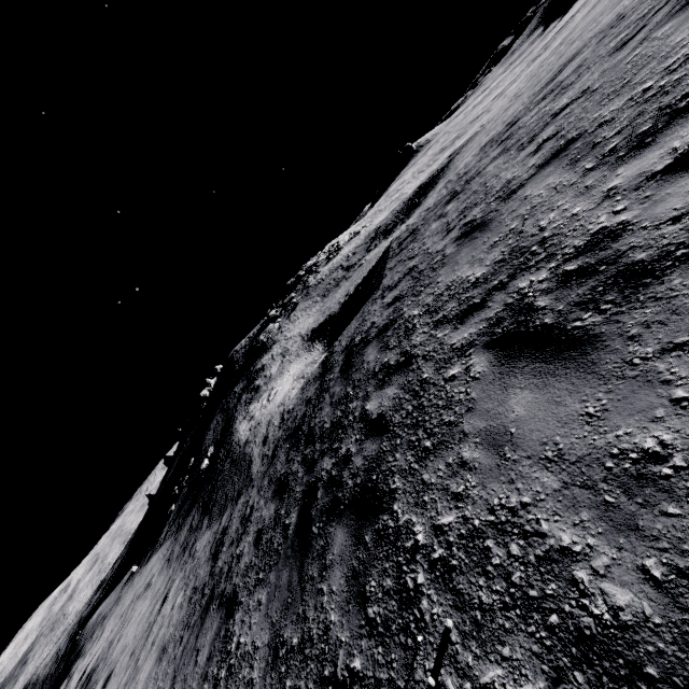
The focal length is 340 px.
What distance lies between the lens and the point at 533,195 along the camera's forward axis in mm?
5086

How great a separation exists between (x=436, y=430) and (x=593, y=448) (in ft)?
5.30

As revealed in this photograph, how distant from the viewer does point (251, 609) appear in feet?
16.9

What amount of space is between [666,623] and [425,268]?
271 inches

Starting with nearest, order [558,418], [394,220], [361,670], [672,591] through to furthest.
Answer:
1. [672,591]
2. [558,418]
3. [361,670]
4. [394,220]

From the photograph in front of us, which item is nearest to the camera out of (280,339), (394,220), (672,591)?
(672,591)

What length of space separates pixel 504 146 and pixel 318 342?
14.6m

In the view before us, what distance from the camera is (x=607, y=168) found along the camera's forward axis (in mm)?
3793

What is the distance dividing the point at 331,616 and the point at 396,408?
7.66 ft

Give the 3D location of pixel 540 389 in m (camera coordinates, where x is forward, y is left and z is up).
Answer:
(2.60, -1.48, -0.34)

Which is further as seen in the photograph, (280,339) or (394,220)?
(280,339)

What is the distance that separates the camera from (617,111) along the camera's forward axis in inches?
177

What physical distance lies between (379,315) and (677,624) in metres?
7.46

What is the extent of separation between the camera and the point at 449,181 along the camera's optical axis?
44.9 feet

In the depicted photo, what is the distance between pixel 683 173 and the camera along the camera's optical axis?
2.76m

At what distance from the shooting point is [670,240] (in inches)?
96.3

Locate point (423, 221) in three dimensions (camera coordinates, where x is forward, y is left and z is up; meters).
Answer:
(11.74, -2.70, 4.20)

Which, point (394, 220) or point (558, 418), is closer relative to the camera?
point (558, 418)

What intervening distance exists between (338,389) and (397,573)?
520 centimetres

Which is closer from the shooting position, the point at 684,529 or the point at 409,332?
the point at 684,529

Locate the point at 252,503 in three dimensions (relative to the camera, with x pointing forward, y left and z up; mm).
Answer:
(9250, 2471, -4264)

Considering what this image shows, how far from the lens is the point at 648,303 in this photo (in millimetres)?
2270

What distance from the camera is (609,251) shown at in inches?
114
